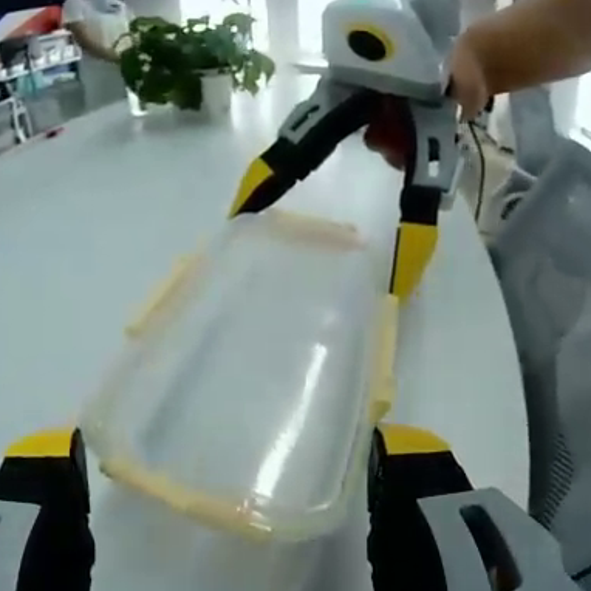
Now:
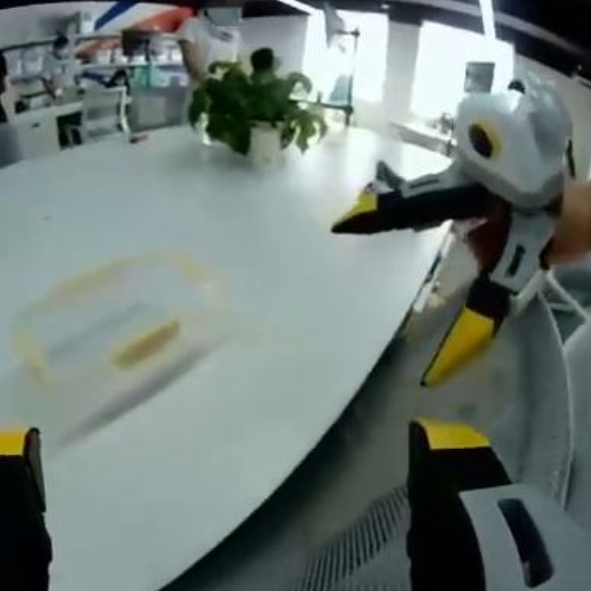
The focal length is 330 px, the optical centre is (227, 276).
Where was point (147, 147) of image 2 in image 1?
[69, 137]
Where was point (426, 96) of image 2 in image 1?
[315, 33]
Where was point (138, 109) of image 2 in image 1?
[33, 115]
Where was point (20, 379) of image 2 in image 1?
[114, 525]
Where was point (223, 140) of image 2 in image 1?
[164, 100]
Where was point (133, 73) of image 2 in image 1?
[16, 85]
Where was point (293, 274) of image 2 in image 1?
[357, 215]
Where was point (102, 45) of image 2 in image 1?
out of view
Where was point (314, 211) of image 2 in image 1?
hidden
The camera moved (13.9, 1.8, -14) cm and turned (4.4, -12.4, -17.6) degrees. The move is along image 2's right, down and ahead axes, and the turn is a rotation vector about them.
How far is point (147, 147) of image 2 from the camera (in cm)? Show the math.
Same point in image 1: (69, 137)
Lens distortion: too large to triangulate
Estimated depth ≈ 100.9 cm
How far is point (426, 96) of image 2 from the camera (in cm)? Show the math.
Same point in image 1: (315, 33)
Lens distortion: too large to triangulate
Estimated depth ≈ 389.9 cm
